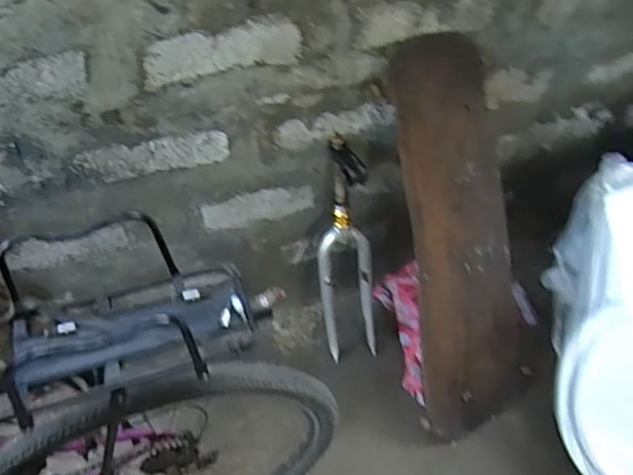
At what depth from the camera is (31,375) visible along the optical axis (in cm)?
61.8

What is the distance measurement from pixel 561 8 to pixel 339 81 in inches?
20.34

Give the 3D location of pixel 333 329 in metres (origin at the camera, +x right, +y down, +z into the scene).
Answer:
(0.047, 0.247, 1.468)

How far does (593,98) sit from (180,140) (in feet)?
3.472

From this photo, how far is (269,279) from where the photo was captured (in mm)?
1490

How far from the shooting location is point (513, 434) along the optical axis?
135.1cm

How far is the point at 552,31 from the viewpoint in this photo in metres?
1.196

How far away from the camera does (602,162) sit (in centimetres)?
125.5

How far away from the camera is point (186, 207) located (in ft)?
3.975

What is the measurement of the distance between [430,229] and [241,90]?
0.495m

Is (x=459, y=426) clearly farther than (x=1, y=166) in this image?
Yes

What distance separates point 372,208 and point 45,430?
3.131ft

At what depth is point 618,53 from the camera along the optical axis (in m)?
1.332

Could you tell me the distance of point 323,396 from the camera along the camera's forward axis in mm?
953

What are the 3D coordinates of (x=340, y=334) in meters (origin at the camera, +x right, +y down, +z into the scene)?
(0.066, 0.269, 1.518)

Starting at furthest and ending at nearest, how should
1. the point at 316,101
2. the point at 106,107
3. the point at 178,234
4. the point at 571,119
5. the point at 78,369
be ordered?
the point at 571,119
the point at 178,234
the point at 316,101
the point at 106,107
the point at 78,369

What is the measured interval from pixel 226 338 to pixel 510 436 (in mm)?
973

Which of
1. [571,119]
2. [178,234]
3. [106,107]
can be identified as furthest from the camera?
[571,119]

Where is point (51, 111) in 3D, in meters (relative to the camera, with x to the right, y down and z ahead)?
(-0.460, -0.219, 0.943)

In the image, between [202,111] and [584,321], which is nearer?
[202,111]

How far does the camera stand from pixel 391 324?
5.164 feet

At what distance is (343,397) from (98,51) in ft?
3.308

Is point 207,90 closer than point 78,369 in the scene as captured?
No
